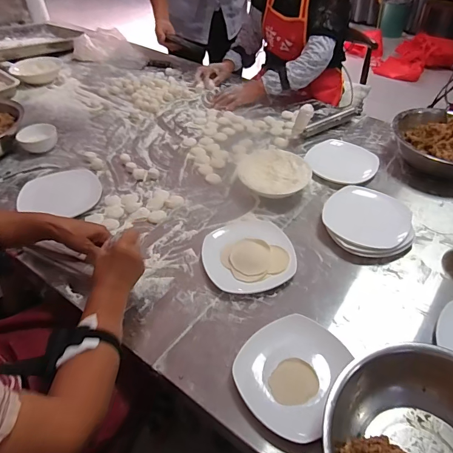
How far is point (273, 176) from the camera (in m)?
0.888
